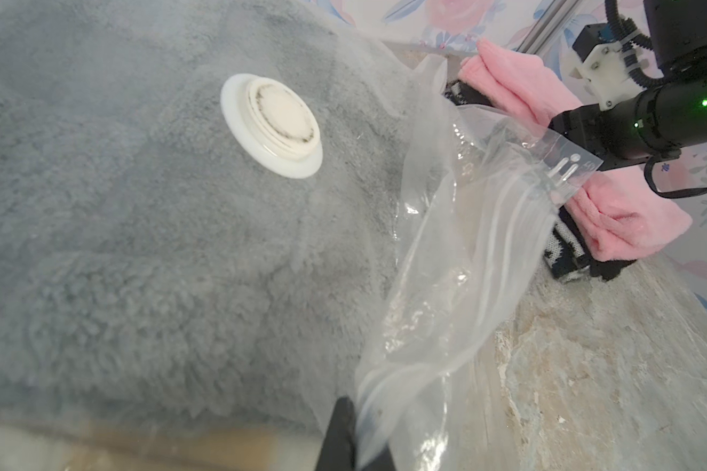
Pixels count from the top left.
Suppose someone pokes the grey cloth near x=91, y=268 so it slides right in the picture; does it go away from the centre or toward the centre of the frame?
Toward the centre
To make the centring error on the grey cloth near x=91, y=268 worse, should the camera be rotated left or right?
Right
